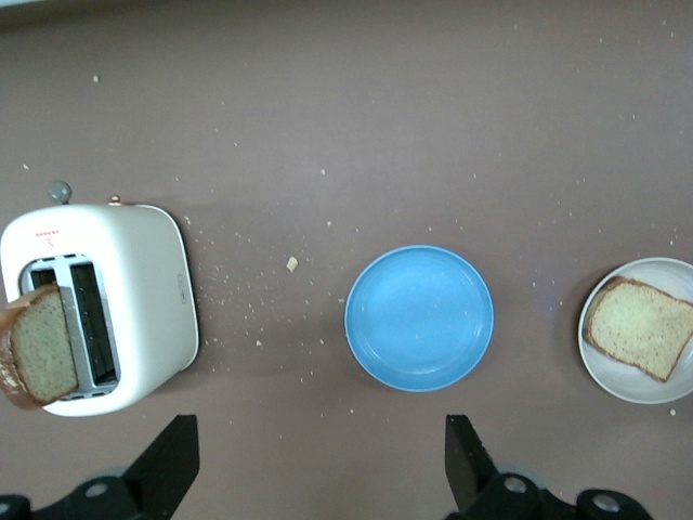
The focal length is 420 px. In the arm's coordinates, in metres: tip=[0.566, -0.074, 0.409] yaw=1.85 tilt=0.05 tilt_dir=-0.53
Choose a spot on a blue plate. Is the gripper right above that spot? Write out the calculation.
Blue plate: pixel (419, 308)
Going straight down, the gripper lands at: (353, 273)
Gap right in the image ≈ 0.089 m
Gap up in the image ≈ -0.048 m
Image right, in the arm's axes = (cos(yaw), sin(yaw)) = (cos(1.85), sin(1.85)) = (-0.276, 0.961)
Image up, in the arm's axes = (-sin(yaw), cos(yaw)) = (-0.961, -0.276)
Move = gap right · image right + gap up · image up = 0.089 · (-0.276, 0.961) + (-0.048) · (-0.961, -0.276) = (0.022, 0.099) m
Goal = tip + move = (0.566, -0.074) + (0.022, 0.099) = (0.588, 0.025) m
Distance to move = √(0.022² + 0.099²) = 0.101 m
Lined up (within 0.02 m)? 0.101 ≥ 0.02, so no
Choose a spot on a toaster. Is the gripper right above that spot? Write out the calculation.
Toaster: pixel (114, 255)
Going straight down, the gripper lands at: (353, 273)
Gap right in the image ≈ -0.238 m
Gap up in the image ≈ 0.044 m
Image right, in the arm's axes = (cos(yaw), sin(yaw)) = (cos(1.85), sin(1.85)) = (-0.276, 0.961)
Image up, in the arm's axes = (-sin(yaw), cos(yaw)) = (-0.961, -0.276)
Move = gap right · image right + gap up · image up = -0.238 · (-0.276, 0.961) + 0.044 · (-0.961, -0.276) = (0.023, -0.241) m
Goal = tip + move = (0.566, -0.074) + (0.023, -0.241) = (0.589, -0.315) m
Distance to move = √(0.023² + (-0.241)²) = 0.242 m
Lined up (within 0.02 m)? 0.242 ≥ 0.02, so no
